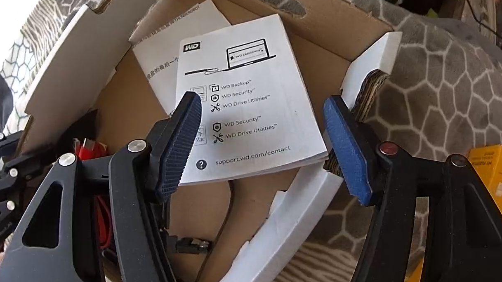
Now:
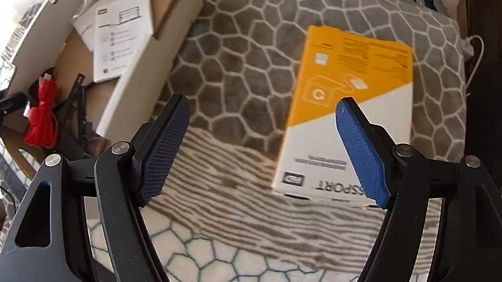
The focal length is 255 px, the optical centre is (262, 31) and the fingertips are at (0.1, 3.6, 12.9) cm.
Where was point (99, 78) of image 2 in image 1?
[193, 179]
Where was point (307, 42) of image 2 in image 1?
[492, 164]
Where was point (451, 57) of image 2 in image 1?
out of view
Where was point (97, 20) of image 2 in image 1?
[181, 59]
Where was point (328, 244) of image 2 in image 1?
out of view
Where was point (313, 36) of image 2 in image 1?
[500, 161]
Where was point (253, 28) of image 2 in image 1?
[427, 119]
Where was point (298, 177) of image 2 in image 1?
out of view
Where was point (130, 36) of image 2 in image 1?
[251, 95]
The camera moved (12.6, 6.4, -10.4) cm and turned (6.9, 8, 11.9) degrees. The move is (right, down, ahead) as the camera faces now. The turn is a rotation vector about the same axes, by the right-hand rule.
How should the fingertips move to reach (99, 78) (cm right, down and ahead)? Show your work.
In image 1: (193, 179)
Lens distortion: large, but it mostly cancels out here
Without the rotation = (193, 179) rotated by (-6.9, -8, -11.9) degrees = (186, 248)
Disparity in y = 248 - 78 = 170 px
Pixels from centre = 248 - 31 = 217 px
Depth = (focal length * move down - pixels from centre * move ahead) / disparity = (255 * 6.4 - 217 * (-10.4)) / 170 = (1632 - (-2256.8)) / 170 = 3888.8 / 170 = 22.9 cm
Right of the camera ≈ -17.5 cm
Down from the camera ≈ 5.1 cm
From the fingertips = (right, down, depth) - fingertips = (-17.5, 5.1, 22.9) - (0.1, 3.6, 12.9) = (-17.6, 1.5, 10.0) cm
Between the fingers? no
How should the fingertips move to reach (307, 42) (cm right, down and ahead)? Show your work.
In image 1: (492, 164)
Lens distortion: too large to triangulate
Estimated depth ≈ 21.5 cm
Right of the camera = (x - centre x) * depth / focal length = (307 - 262) * 21.5 / 255 = 3.8 cm
Down from the camera = (y - centre y) * depth / focal length = (42 - 31) * 21.5 / 255 = 0.9 cm
From the fingertips = (right, down, depth) - fingertips = (3.8, 0.9, 21.5) - (0.1, 3.6, 12.9) = (3.7, -2.7, 8.6) cm
Between the fingers? no
